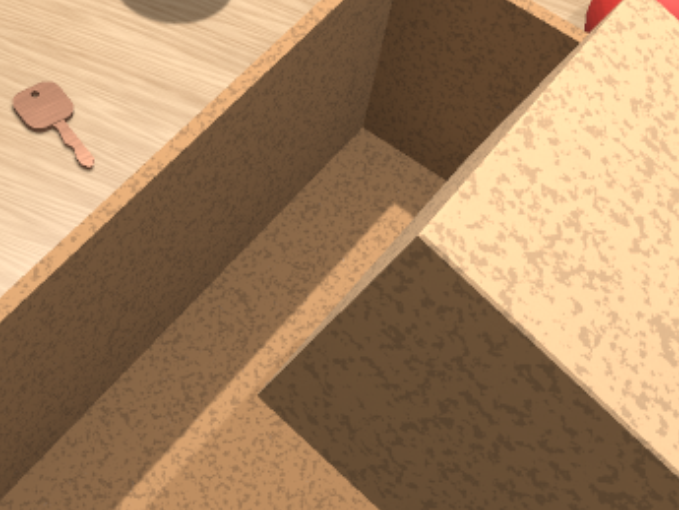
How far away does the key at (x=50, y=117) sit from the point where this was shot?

62.9 centimetres.

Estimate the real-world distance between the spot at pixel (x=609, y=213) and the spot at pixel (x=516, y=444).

6.1 centimetres.

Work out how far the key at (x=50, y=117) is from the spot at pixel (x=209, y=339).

13.7 centimetres.

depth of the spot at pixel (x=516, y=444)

33.5 centimetres.

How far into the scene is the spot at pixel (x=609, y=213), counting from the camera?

34.4 centimetres.

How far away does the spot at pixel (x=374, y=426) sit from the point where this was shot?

36.1 centimetres.

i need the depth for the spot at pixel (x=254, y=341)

57.7 centimetres.

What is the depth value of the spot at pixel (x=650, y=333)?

33.0 centimetres.

